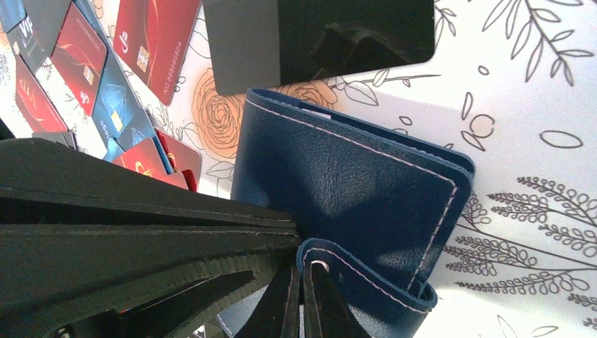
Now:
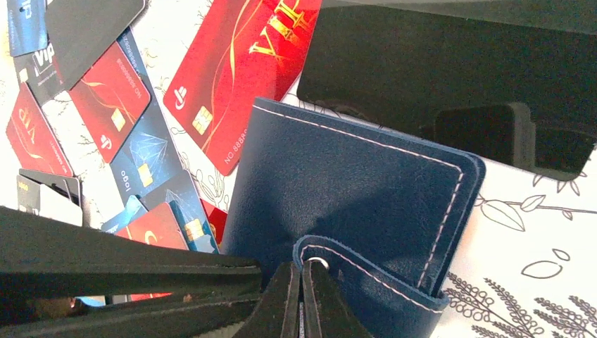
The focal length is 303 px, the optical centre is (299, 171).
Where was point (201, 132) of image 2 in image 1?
[144, 70]
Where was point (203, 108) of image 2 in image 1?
[141, 47]
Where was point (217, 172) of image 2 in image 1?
[161, 104]
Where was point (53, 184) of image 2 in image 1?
[57, 141]
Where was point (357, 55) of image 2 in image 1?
out of view
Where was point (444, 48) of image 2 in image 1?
out of view
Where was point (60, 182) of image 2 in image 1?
[60, 139]
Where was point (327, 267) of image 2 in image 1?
moved
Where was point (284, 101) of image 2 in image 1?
[194, 27]
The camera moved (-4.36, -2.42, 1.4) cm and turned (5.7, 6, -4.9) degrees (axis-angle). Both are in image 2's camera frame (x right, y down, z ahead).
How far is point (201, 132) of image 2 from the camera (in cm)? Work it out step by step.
In image 1: (144, 70)
Lens distortion: small
Without the rotation = (144, 70) rotated by (-5.7, -6, 4.9) degrees = (116, 83)
Disparity in x = 116 - 201 = -85 px
Pixels from centre = 116 - 299 = -183 px
Depth = (focal length · move right - pixels from centre · move ahead) / disparity = (303 · (-4.36) - (-183) · 1.4) / (-85) = (-1321.08 - (-256.2)) / (-85) = -1064.88 / (-85) = 12.5 cm
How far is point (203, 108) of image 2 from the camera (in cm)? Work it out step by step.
In image 1: (141, 47)
Lens distortion: small
Without the rotation = (141, 47) rotated by (-5.7, -6, 4.9) degrees = (116, 60)
Disparity in x = 116 - 203 = -87 px
Pixels from centre = 116 - 299 = -183 px
Depth = (focal length · move right - pixels from centre · move ahead) / disparity = (303 · (-4.36) - (-183) · 1.4) / (-87) = (-1321.08 - (-256.2)) / (-87) = -1064.88 / (-87) = 12.2 cm
